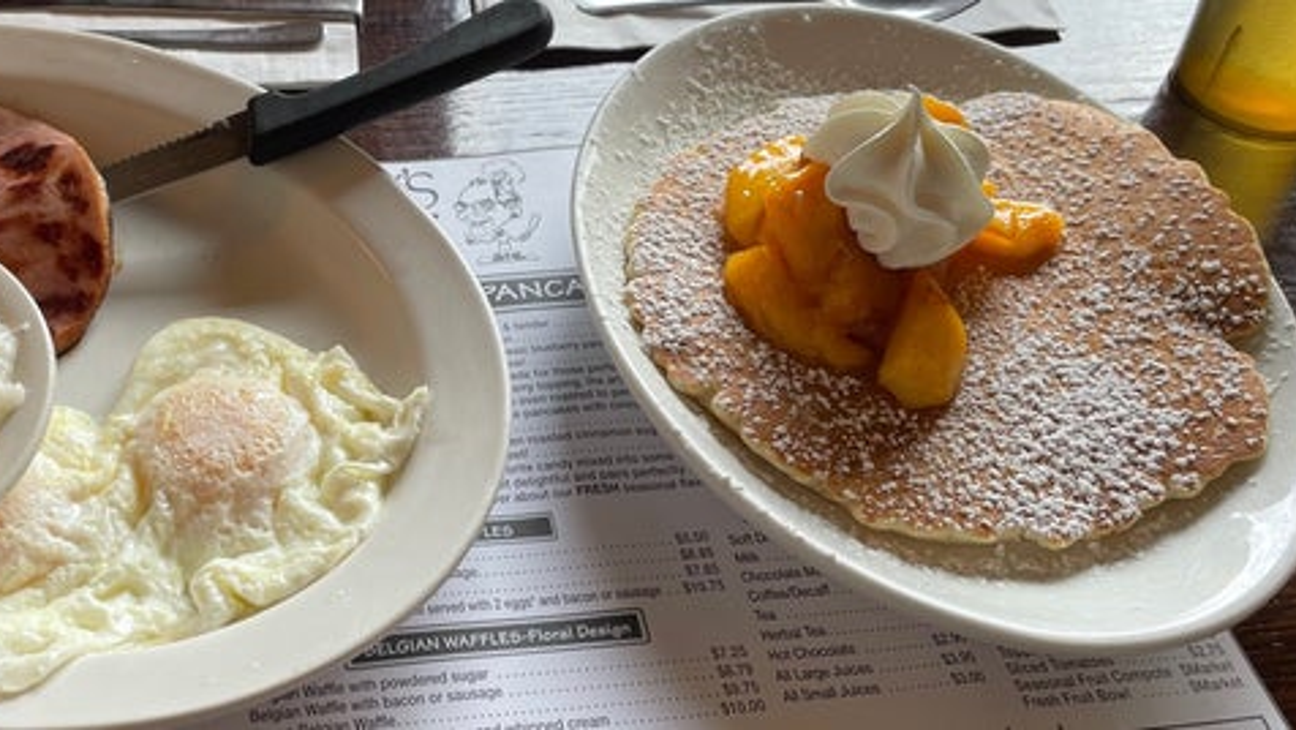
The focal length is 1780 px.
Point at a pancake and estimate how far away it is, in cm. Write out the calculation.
Pixel: (1041, 344)
Endpoints: (638, 328), (1248, 355)
Apparent size = √((1248 - 638)² + (355 - 328)²) = 611 px
Physical size ≈ 18.5 cm
Distance = focal length · physical size / apparent size = 1780 · 18.5 / 611 = 53.9 cm
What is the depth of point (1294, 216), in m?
0.65
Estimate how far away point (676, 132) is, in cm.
62.0
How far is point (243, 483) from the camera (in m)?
0.49
